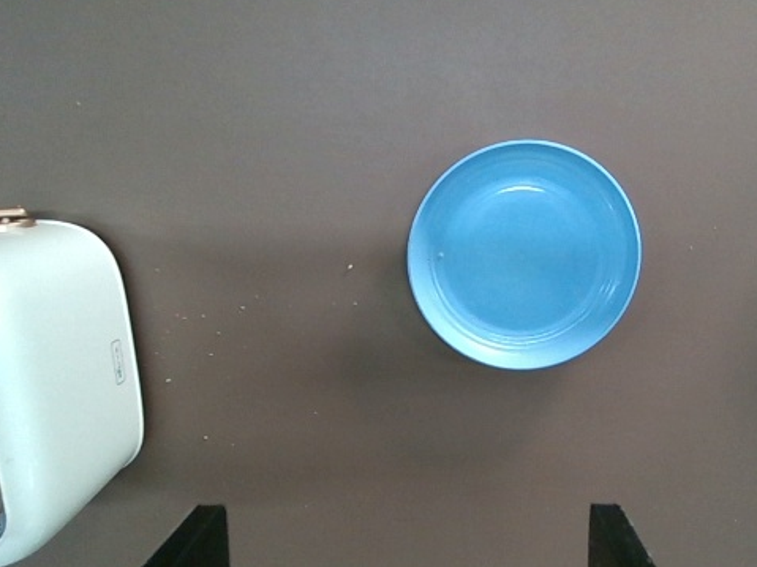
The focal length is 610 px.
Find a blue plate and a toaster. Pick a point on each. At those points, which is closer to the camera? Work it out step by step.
Blue plate: pixel (527, 236), depth ≈ 53.0 cm
Toaster: pixel (35, 322), depth ≈ 40.6 cm
Depths: 40.6 < 53.0
Closer to the camera: toaster
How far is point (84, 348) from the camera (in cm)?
45.7
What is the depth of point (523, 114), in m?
0.515
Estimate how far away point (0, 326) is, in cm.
38.1
